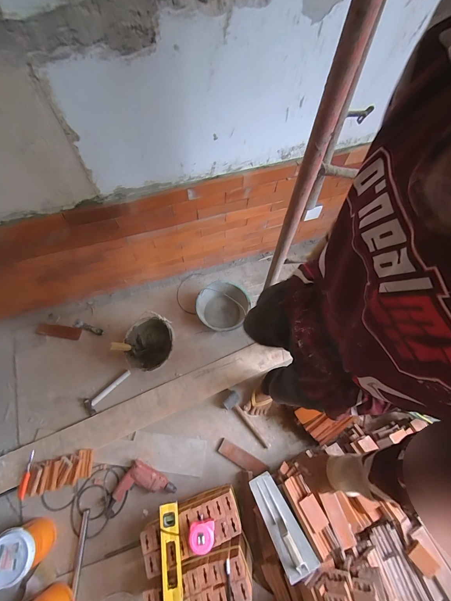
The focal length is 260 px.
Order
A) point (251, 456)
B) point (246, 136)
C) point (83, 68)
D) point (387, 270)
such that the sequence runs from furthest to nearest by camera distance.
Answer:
point (251, 456), point (246, 136), point (83, 68), point (387, 270)

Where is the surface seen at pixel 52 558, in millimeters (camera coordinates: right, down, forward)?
(-691, 1032, 998)

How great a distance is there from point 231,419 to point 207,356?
0.329 m

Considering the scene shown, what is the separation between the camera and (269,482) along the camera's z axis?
976 mm

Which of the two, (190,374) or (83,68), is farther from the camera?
(190,374)

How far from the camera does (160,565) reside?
0.844 m

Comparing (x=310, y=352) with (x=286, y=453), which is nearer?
(x=310, y=352)

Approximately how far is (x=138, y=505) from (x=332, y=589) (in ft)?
2.514

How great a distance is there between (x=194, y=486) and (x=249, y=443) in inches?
11.85

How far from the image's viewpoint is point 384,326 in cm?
26.0

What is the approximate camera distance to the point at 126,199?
3.225 ft

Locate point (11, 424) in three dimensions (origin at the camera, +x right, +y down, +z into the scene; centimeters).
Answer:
(-101.8, 59.4, 119.9)

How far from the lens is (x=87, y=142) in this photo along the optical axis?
77.8cm

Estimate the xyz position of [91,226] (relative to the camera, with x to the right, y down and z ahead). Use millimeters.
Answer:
(-528, -291, 1010)

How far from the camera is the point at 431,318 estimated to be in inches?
8.15

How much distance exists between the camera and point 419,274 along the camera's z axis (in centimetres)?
20.9

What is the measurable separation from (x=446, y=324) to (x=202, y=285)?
1373mm

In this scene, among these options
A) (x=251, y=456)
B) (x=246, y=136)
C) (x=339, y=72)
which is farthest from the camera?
(x=251, y=456)

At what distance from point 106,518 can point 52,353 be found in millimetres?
791

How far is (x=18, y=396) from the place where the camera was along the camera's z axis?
4.074ft

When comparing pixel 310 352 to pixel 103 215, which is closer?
pixel 310 352

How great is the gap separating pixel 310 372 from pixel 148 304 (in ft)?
3.611

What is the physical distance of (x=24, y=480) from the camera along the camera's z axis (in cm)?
108.0
